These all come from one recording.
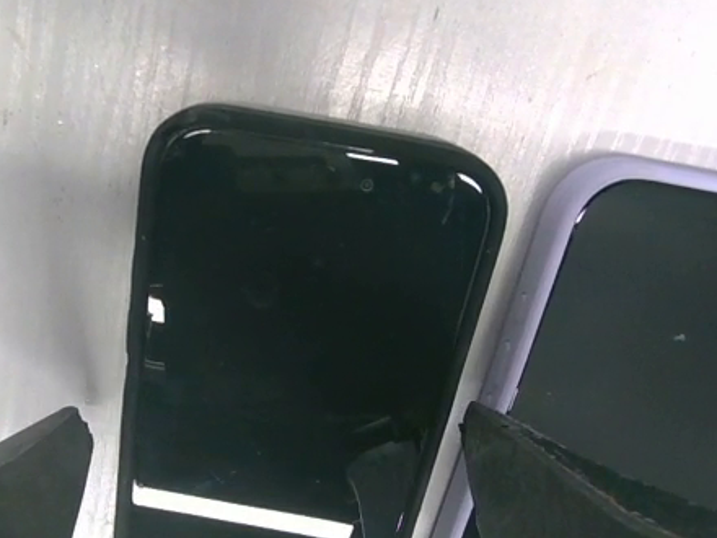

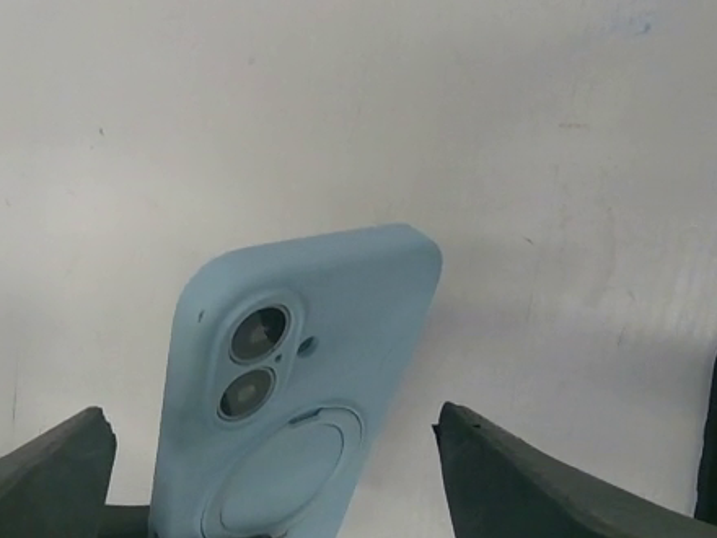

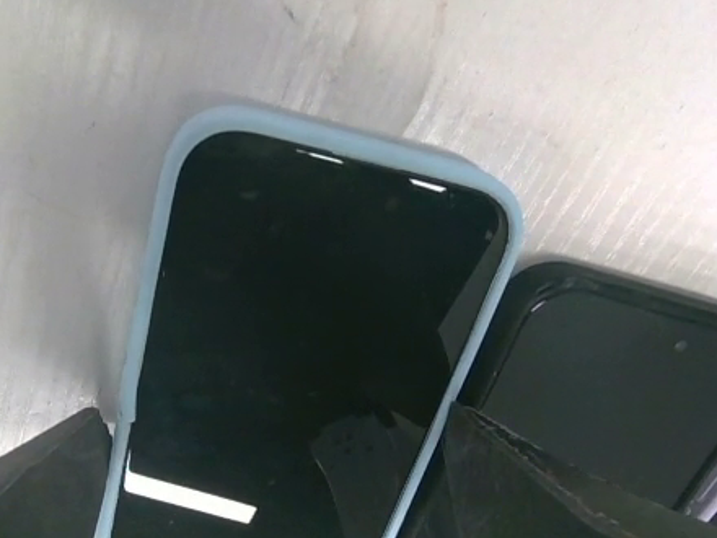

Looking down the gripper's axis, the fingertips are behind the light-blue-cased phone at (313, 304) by 1.2 centimetres.
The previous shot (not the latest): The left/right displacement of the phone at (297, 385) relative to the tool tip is 0.5 centimetres to the right.
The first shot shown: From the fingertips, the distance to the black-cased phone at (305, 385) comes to 1.1 centimetres.
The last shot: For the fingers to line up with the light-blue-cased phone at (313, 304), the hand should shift 0.8 centimetres to the right.
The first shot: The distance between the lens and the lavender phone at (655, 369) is 14.7 centimetres.
